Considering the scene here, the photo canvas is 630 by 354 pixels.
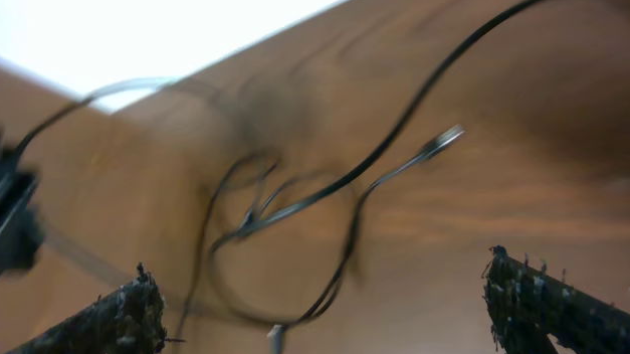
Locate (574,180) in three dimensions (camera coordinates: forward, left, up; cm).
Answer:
(24.8, -19.9, -0.3)

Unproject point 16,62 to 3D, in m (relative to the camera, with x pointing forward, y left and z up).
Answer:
(0.751, 0.697, 0.267)

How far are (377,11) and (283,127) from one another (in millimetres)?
199

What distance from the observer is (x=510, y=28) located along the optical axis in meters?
0.314

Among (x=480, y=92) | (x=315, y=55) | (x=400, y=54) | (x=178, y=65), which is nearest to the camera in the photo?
(x=480, y=92)

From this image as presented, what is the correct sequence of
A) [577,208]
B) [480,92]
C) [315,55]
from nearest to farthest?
1. [577,208]
2. [480,92]
3. [315,55]

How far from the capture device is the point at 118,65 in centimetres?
71.3

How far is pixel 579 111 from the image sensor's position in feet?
0.852

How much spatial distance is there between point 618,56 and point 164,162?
0.676m

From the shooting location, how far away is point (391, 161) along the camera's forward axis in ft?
1.141

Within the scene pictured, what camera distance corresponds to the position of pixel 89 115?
0.903 metres

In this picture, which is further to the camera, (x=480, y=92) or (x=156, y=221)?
(x=156, y=221)

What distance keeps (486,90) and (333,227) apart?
209 millimetres

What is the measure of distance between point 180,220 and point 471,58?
1.606 ft

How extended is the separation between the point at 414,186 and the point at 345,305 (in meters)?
0.138

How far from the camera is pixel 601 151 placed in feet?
0.799

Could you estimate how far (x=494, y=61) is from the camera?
1.029ft

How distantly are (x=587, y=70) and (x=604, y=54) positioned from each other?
1.6 cm

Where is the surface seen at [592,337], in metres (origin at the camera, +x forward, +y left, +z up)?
(0.061, -0.052, -0.030)

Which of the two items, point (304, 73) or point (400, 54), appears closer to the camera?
point (400, 54)

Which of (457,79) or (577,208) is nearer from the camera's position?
(577,208)

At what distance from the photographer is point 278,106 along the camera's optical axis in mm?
489

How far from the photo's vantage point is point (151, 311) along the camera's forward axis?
0.294 ft
